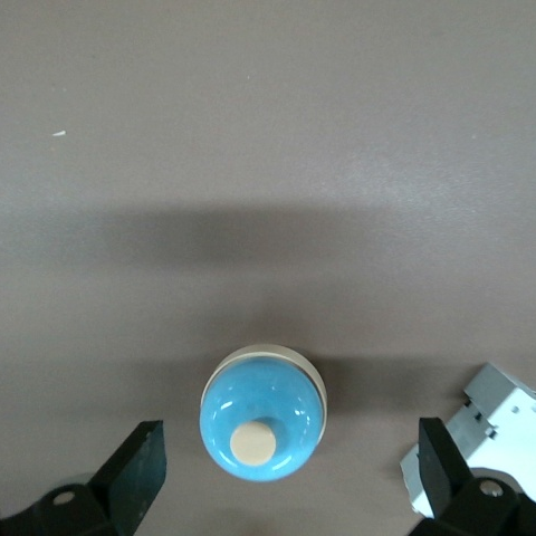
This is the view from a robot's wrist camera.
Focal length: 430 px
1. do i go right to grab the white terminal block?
Yes
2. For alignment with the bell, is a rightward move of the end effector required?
No
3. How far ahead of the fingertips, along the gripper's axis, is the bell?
26 mm
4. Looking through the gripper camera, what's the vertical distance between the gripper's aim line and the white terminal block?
20 mm down
